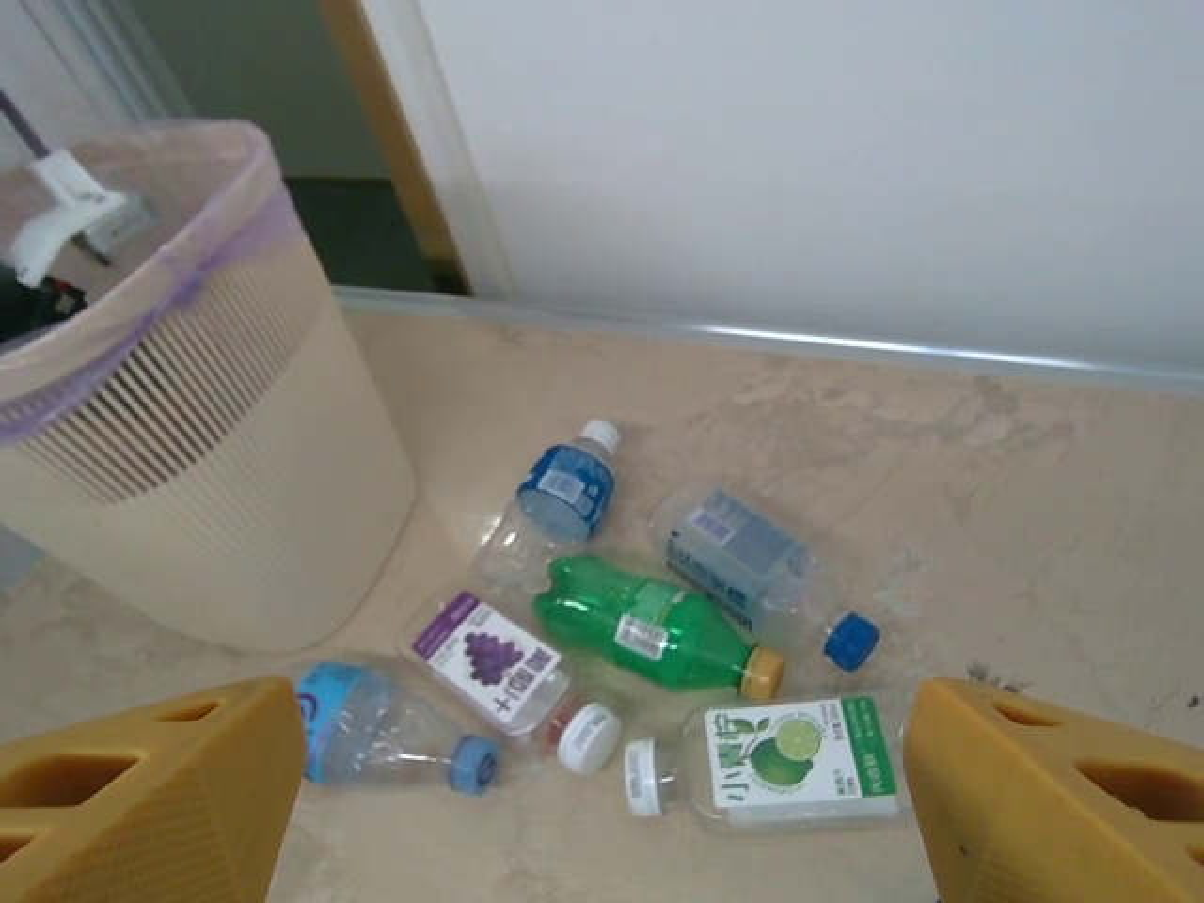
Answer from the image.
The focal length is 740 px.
[request] Suppose a calibration error shifted a marker from the green bottle @ x=663, y=631 to the blue cap @ x=855, y=638. In which direction is the shift, left or right? Format: JSON
[reply] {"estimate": "right"}
[request] Would a hand coming straight in from the right edge of the frame pass the green bottle @ x=663, y=631's horizontal position before reaching the blue cap @ x=855, y=638's? Format: JSON
[reply] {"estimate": "no"}
